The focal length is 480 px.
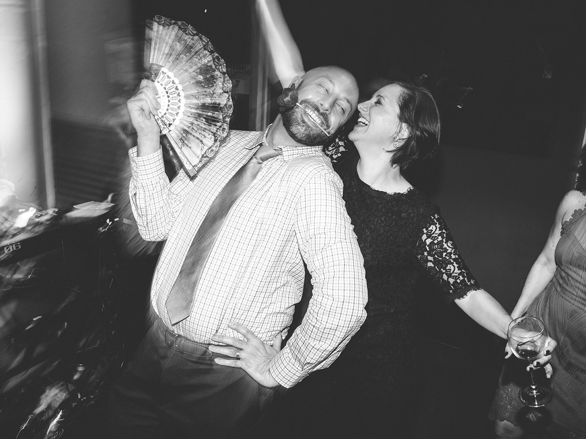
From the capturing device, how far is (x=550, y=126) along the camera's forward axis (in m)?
3.56

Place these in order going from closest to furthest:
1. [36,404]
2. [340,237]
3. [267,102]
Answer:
[340,237] < [36,404] < [267,102]

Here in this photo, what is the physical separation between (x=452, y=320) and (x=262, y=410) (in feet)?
9.36

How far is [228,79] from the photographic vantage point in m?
1.60

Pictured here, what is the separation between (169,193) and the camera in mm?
1652

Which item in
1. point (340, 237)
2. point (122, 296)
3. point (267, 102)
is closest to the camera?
point (340, 237)

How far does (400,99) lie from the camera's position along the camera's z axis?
6.55 feet

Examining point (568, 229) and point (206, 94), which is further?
point (568, 229)

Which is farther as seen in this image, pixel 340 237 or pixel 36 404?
pixel 36 404

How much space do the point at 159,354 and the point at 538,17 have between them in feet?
11.6

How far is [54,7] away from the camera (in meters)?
2.31

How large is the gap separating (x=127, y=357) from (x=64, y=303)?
2.08 feet

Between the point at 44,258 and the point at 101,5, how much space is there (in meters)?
1.44

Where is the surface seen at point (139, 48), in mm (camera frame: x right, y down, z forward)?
(-786, -878, 2481)

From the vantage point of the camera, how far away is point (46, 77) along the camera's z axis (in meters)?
2.33

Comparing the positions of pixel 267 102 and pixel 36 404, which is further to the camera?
pixel 267 102

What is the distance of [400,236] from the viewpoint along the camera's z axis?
1.88 meters

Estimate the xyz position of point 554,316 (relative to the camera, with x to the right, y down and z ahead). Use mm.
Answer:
(1314, 487, 2367)

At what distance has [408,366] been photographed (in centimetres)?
196

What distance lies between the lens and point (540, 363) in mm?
1493

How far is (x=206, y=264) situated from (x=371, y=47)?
10.0 feet

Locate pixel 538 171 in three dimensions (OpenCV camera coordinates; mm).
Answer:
(1893, -368, 3631)

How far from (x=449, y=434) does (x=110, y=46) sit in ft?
10.5
